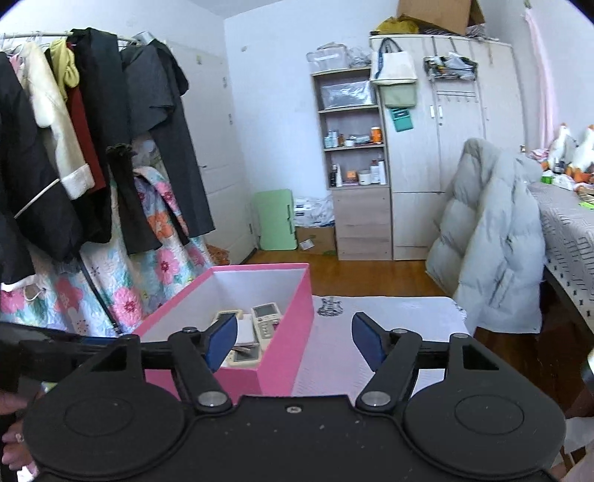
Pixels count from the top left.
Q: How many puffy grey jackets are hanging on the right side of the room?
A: There is one puffy grey jacket.
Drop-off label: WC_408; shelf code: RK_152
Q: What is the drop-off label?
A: WC_408
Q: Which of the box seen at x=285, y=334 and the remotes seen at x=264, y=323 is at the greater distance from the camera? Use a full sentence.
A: Between the box seen at x=285, y=334 and the remotes seen at x=264, y=323, the object deeper in the scene is the remotes.
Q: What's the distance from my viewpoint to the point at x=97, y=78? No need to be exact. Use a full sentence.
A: Along the camera's viewing axis, the point at x=97, y=78 is 65 centimeters out.
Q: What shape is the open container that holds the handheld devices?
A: It is rectangular, like an open-topped box.
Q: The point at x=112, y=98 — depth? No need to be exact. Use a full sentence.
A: The camera is separated from the point at x=112, y=98 by 75 centimeters.
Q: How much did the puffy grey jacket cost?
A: Can't tell from the photo.
